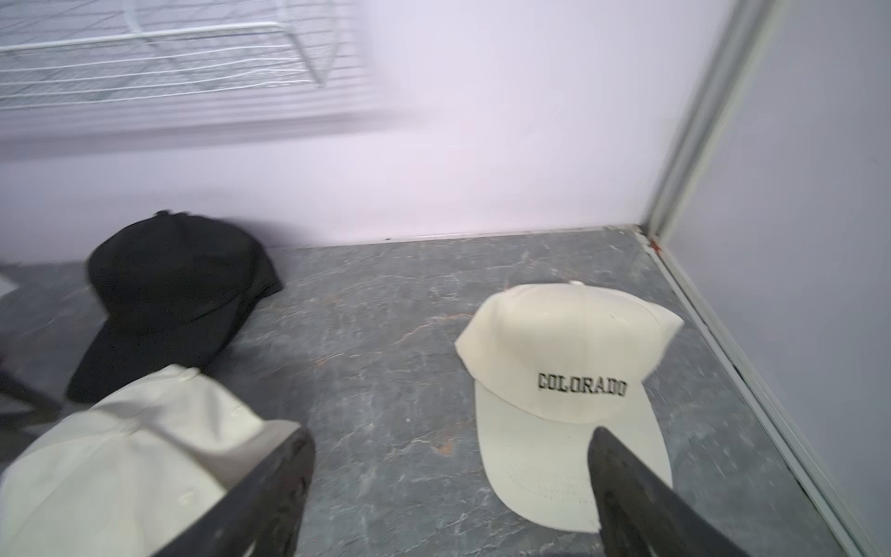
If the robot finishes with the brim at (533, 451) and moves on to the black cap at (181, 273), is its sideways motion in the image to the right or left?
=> left
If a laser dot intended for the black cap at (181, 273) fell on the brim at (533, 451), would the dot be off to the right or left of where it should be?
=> right
